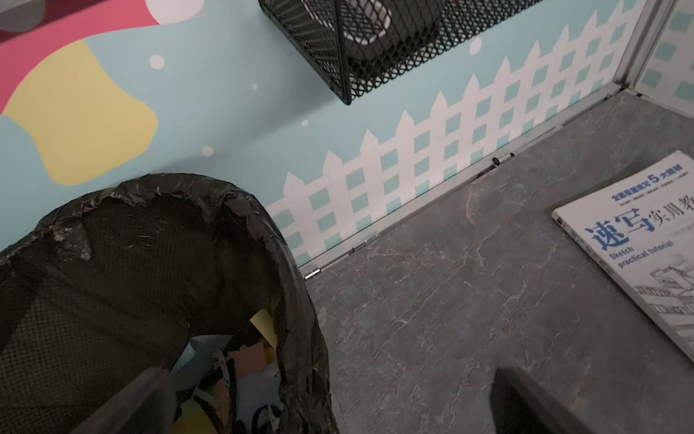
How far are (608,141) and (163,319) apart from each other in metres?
0.683

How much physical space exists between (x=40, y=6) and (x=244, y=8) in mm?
147

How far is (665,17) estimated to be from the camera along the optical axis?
0.597 m

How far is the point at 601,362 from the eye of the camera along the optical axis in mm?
390

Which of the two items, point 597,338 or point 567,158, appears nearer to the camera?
point 597,338

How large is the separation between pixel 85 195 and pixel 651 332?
1.882 feet

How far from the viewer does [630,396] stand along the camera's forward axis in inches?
14.54

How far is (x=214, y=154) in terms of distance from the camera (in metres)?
0.351

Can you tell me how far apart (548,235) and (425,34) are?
39.9 cm

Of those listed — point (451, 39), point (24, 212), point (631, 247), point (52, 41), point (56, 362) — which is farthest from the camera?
point (631, 247)

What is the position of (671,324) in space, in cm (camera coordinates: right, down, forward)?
(35.7, 11.0, 40.2)

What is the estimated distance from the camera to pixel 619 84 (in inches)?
26.75

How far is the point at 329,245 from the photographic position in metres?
0.532

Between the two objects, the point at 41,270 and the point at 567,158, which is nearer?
the point at 41,270

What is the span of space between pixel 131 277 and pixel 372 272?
0.312 metres

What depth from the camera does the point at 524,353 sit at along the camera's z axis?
15.96 inches

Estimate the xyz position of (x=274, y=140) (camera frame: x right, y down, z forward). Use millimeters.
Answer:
(-85, -84, 379)

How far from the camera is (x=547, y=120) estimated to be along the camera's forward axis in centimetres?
62.3

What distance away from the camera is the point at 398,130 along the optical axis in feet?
1.545

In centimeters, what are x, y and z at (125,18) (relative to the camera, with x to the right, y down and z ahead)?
(-17.5, -14.7, 24.5)

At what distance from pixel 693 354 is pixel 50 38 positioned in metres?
0.656

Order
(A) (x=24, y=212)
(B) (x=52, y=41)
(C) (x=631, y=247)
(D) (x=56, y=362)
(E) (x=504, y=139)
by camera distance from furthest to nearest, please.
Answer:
(E) (x=504, y=139), (C) (x=631, y=247), (A) (x=24, y=212), (D) (x=56, y=362), (B) (x=52, y=41)
